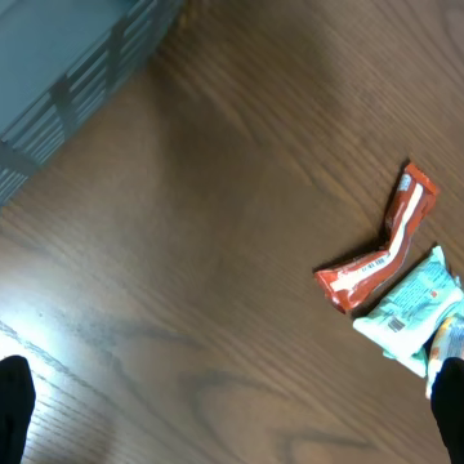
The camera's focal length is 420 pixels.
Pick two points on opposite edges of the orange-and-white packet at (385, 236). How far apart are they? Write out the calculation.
Physical size ≈ 15.8 cm
Endpoints: (332, 300), (431, 183)
Size in the image = sqrt((431 - 332)^2 + (300 - 183)^2) = 153 px
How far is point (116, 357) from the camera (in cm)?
35.7
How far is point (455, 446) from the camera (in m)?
0.087
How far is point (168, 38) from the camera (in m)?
0.365
